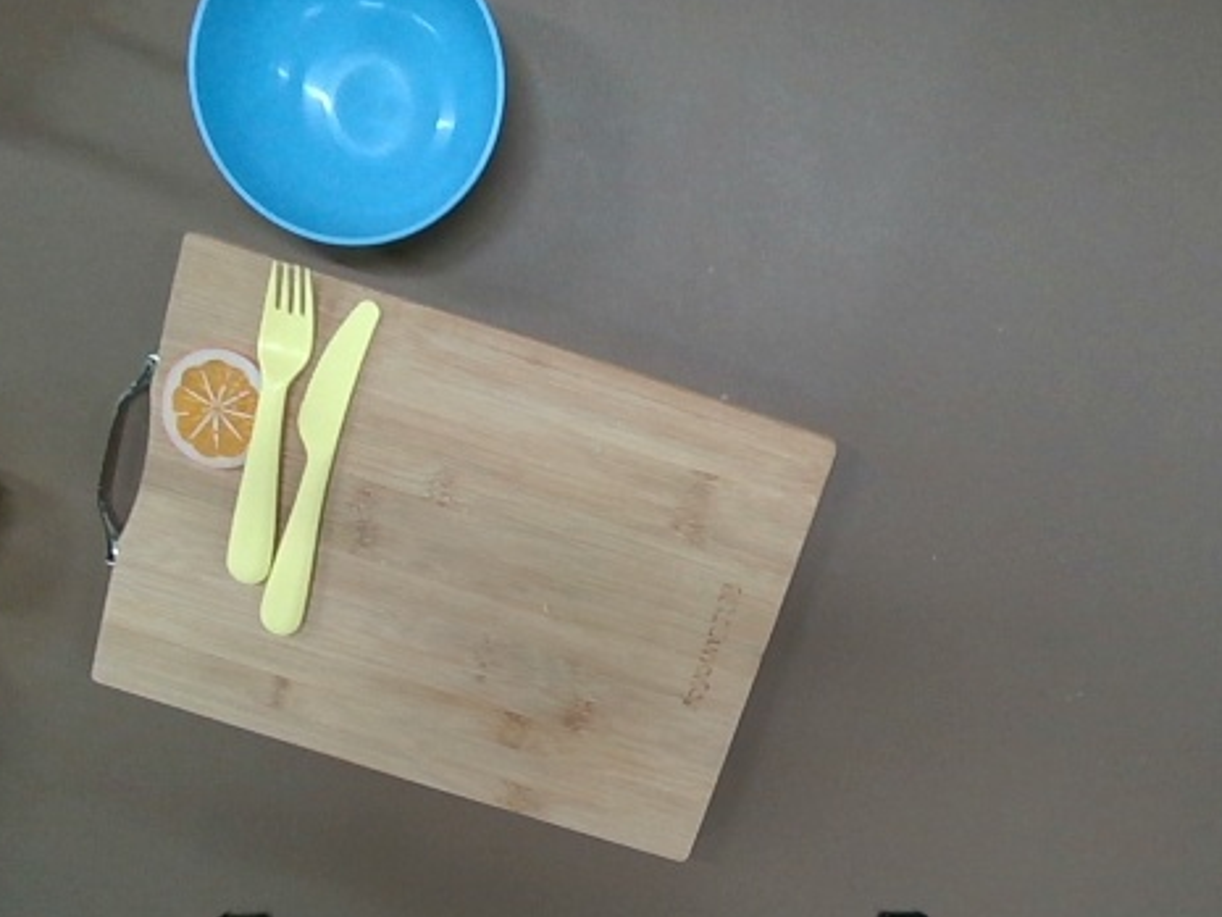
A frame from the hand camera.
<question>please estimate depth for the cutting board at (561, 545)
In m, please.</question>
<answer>0.510 m</answer>
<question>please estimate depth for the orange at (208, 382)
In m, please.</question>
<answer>0.495 m</answer>
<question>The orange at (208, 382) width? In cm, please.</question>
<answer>4.5 cm</answer>
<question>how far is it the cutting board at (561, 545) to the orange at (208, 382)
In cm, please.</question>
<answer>18.9 cm</answer>
